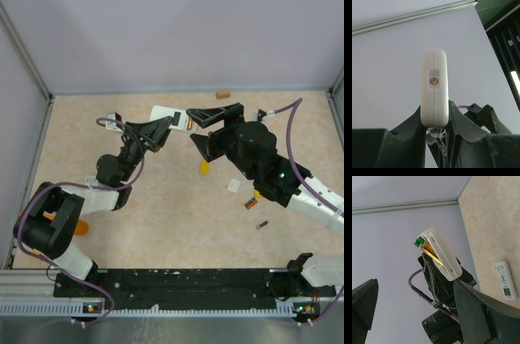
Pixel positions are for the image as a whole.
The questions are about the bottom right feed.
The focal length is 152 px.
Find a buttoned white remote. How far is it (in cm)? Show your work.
Pixel: (506, 280)
Opposite edges: (500, 261), (511, 299)
Apparent span = sqrt((511 - 500)^2 + (299 - 261)^2) = 40 px
True span: about 12.9 cm
Depth = focal length * true span / apparent span = 152 * 12.9 / 40 = 49.0 cm
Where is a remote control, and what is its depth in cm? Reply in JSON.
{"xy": [442, 258], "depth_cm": 13.2}
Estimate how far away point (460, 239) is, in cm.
82.8
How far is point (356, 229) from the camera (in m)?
0.780
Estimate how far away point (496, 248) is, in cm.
55.7
